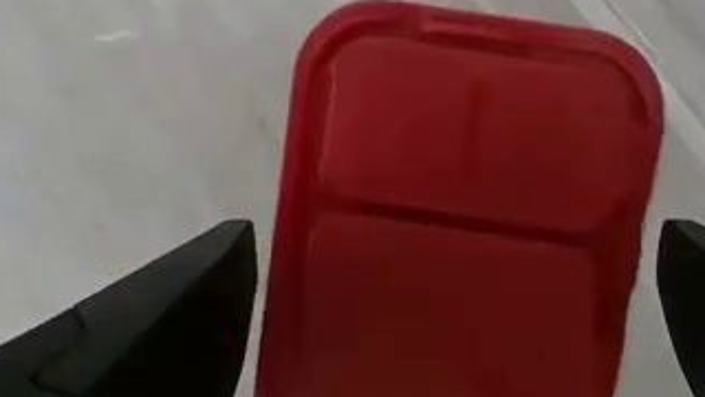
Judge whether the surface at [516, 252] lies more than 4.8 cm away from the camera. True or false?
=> True.
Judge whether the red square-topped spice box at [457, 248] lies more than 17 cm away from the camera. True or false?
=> False.
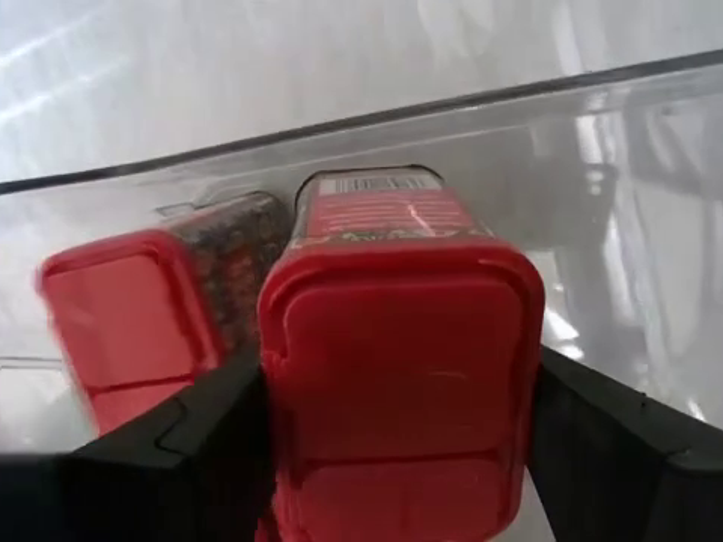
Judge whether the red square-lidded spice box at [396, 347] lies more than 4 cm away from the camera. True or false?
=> True.
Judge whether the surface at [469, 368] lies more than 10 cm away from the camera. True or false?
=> False.
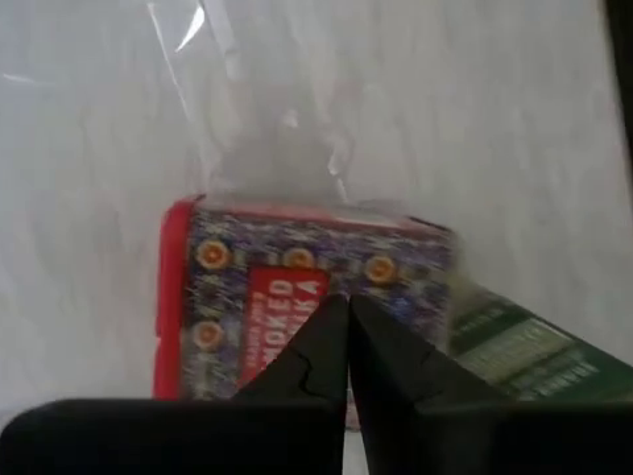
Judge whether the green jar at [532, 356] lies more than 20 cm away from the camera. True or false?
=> False.
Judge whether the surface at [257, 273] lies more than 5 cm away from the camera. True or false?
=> True.
